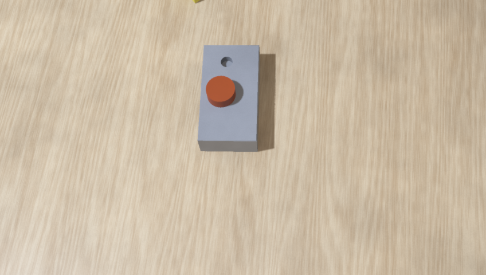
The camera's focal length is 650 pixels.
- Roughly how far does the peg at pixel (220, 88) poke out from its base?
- about 1.1 centimetres
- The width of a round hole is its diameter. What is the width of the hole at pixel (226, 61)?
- about 1.0 centimetres
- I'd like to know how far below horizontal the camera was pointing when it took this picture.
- about 66 deg
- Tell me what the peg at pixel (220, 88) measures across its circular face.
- about 2.4 centimetres
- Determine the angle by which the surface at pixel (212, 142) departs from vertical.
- about 2 deg
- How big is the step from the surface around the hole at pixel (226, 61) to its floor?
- about 0.7 centimetres
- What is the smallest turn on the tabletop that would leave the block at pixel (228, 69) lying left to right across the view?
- about 88 deg
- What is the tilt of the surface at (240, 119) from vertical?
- about 90 deg
